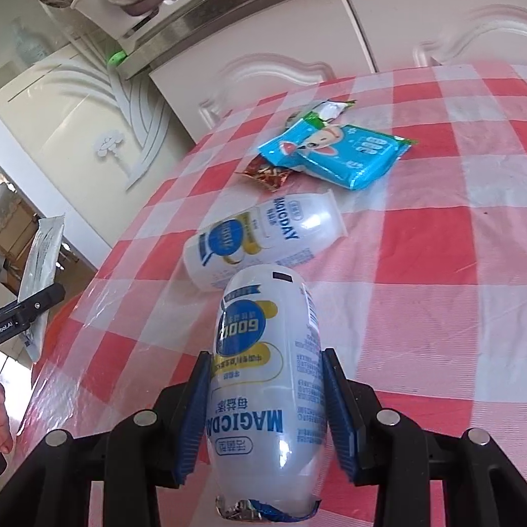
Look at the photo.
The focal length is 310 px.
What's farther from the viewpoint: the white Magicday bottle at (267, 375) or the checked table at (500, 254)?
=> The checked table
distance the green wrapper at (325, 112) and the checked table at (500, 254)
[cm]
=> Around 21.8 centimeters
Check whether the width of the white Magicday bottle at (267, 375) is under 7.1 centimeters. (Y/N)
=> Y
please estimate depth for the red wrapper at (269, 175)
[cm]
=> Around 25.2 centimeters
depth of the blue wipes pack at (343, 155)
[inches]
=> Around 8.3 inches
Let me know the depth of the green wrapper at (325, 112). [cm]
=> Around 27.1 centimeters
